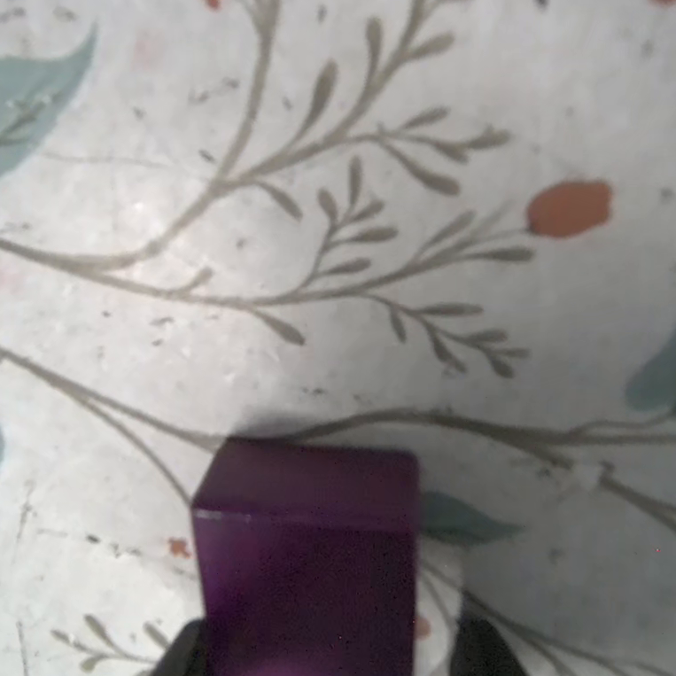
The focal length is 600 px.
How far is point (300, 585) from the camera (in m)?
0.077
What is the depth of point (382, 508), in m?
0.075
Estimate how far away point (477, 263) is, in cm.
7.3
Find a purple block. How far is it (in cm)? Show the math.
Position in the image: (302, 515)
Edge pixels: (206, 634), (414, 641)
Apparent size = √((414 − 206)² + (641 − 634)²) = 208 px
Actual size ≈ 2.8 cm
Distance from the camera = focal length × actual size ÷ apparent size = 600 × 2.8 ÷ 208 = 8.1 cm
